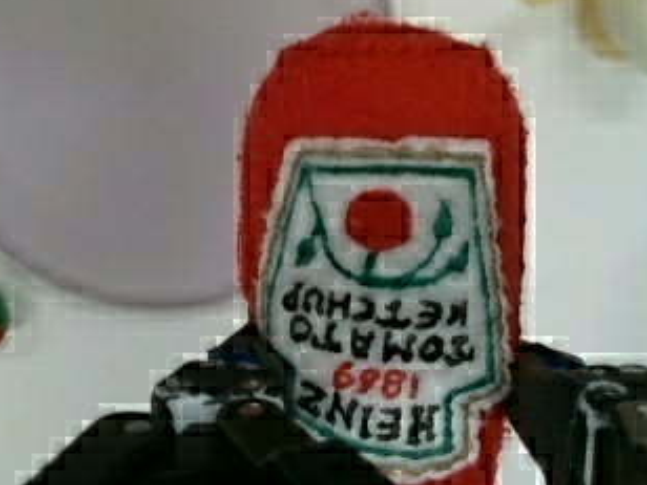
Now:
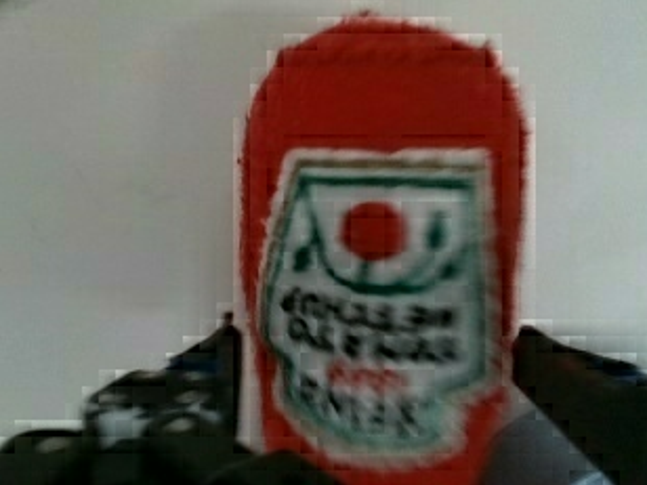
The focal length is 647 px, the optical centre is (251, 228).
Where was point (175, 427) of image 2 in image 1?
on the gripper
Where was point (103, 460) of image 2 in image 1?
on the gripper
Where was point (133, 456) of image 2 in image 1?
on the gripper
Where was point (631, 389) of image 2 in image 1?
on the gripper
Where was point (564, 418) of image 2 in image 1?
on the gripper
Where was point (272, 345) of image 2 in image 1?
moved
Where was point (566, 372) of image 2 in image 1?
on the gripper
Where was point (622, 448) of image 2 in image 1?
on the gripper
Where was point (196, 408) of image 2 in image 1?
on the gripper
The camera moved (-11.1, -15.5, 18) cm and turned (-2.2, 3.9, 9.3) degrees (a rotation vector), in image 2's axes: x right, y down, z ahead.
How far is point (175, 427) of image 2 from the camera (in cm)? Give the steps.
Match in image 1: it moves with the camera, so can't triangulate
Depth by eye ≈ 10.4 cm
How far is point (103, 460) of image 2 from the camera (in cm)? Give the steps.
Match in image 1: it moves with the camera, so can't triangulate
Depth by eye ≈ 10.0 cm
